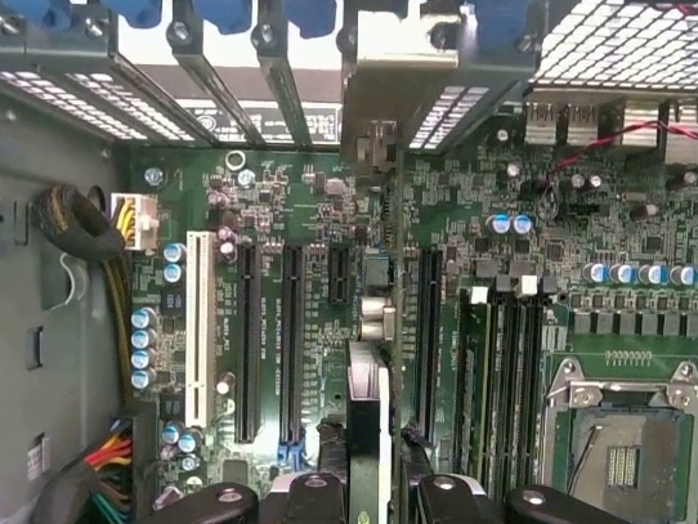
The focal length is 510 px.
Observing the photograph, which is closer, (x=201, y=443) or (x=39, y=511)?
(x=39, y=511)

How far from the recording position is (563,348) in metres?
0.233

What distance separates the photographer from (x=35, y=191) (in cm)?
17.1

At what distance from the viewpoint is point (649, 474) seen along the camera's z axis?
0.767 feet

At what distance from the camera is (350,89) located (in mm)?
133

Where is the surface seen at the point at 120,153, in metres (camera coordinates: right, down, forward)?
(-0.102, -0.048, 0.228)

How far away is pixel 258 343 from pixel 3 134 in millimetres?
126

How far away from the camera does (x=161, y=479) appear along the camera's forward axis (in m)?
0.231

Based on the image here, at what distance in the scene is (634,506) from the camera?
0.765 feet

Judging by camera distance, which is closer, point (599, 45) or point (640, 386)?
point (599, 45)

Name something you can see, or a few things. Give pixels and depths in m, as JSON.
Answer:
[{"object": "board", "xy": [321, 202], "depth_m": 0.232}, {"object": "gpu", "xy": [368, 408], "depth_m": 0.126}]

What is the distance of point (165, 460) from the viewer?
0.223 metres

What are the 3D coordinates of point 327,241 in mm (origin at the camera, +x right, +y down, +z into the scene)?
(-10, -9, 232)

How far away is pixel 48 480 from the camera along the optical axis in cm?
17.9

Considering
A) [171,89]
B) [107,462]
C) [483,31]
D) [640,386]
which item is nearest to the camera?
[483,31]

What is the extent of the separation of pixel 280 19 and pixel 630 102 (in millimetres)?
152

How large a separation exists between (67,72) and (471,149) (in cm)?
16.2

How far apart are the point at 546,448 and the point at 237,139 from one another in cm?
19.8
